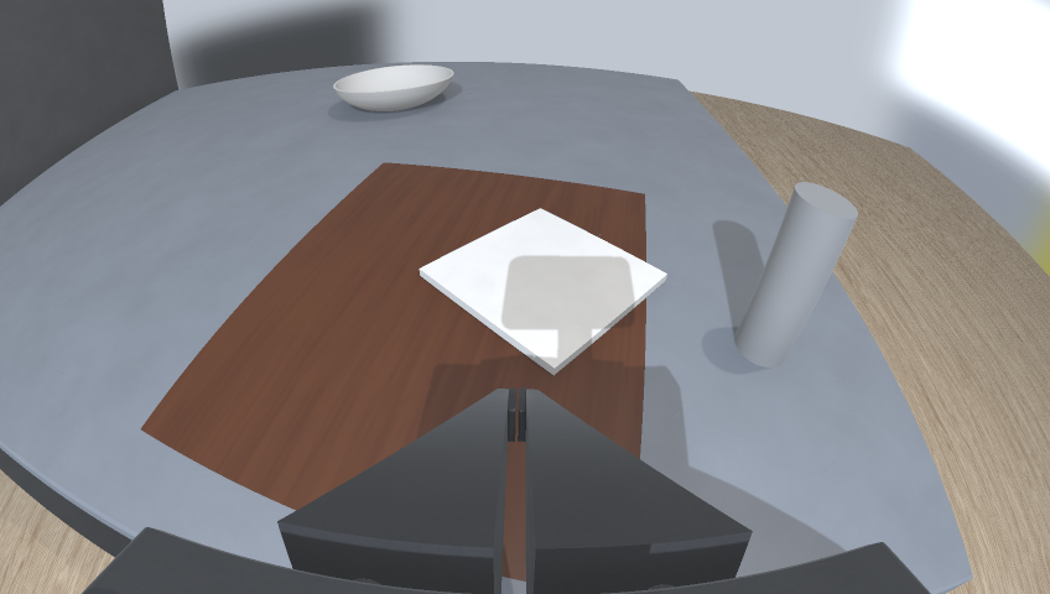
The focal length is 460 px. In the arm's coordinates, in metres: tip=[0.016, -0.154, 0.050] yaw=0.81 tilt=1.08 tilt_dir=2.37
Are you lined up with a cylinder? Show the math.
Cylinder: pixel (795, 272)
Spot straight below the gripper: (514, 476)
Error right in the image ≈ 0.120 m
Error up in the image ≈ 0.061 m
Image right, in the arm's axes = (cos(yaw), sin(yaw)) = (cos(0.81), sin(0.81)) = (0.689, 0.724)
Image up, in the arm's axes = (-sin(yaw), cos(yaw)) = (-0.724, 0.689)
Move = error right × image right + error up × image up = 0.120 × (0.689, 0.724) + 0.061 × (-0.724, 0.689) = (0.039, 0.129) m
Target = tip + move = (0.016, -0.154) + (0.039, 0.129) = (0.055, -0.025) m
Length of the move = √(0.039² + 0.129²) = 0.135 m
Lined up (within 0.02 m)? 0.135 ≥ 0.02, so no
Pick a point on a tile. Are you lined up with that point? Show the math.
Tile: pixel (544, 285)
Spot straight below the gripper: (514, 476)
Error right in the image ≈ 0.014 m
Error up in the image ≈ 0.110 m
Image right, in the arm's axes = (cos(yaw), sin(yaw)) = (cos(0.81), sin(0.81)) = (0.689, 0.724)
Image up, in the arm's axes = (-sin(yaw), cos(yaw)) = (-0.724, 0.689)
Move = error right × image right + error up × image up = 0.014 × (0.689, 0.724) + 0.110 × (-0.724, 0.689) = (-0.070, 0.086) m
Target = tip + move = (0.016, -0.154) + (-0.070, 0.086) = (-0.054, -0.068) m
Length of the move = √((-0.070)² + 0.086²) = 0.111 m
Lined up (within 0.02 m)? 0.111 ≥ 0.02, so no
